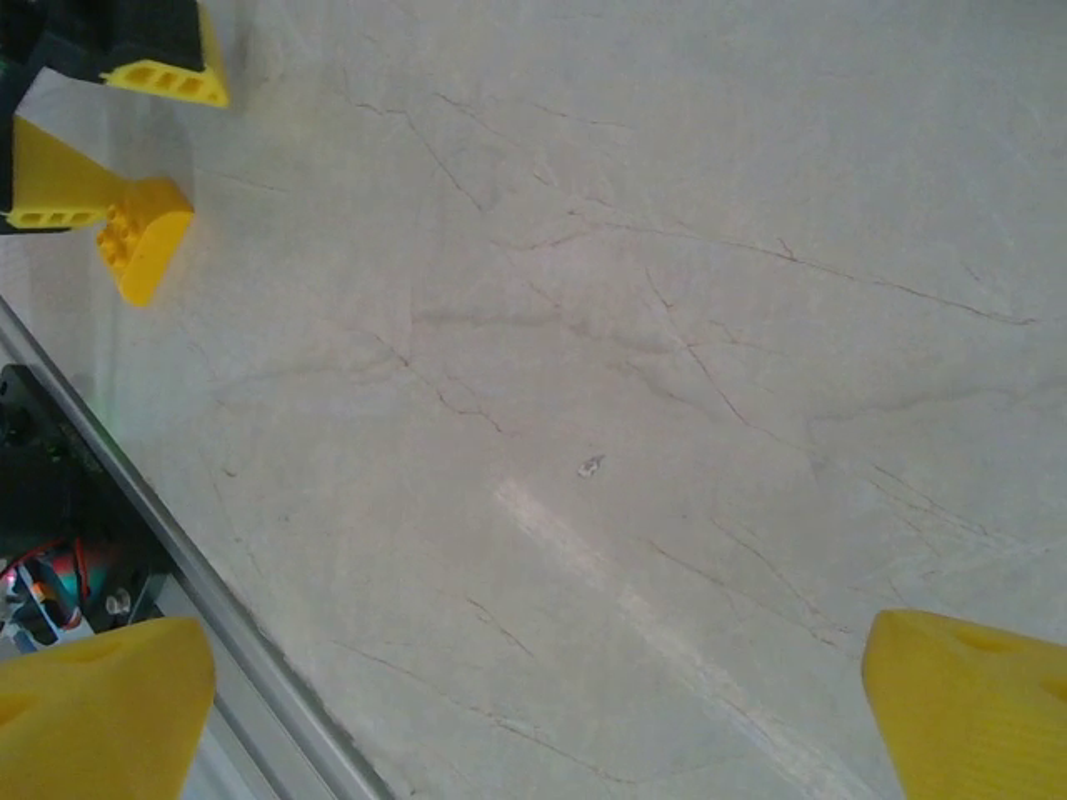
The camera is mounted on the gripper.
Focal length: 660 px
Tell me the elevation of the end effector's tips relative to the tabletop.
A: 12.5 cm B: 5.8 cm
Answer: A
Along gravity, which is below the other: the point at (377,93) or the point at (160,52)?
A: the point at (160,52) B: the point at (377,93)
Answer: B
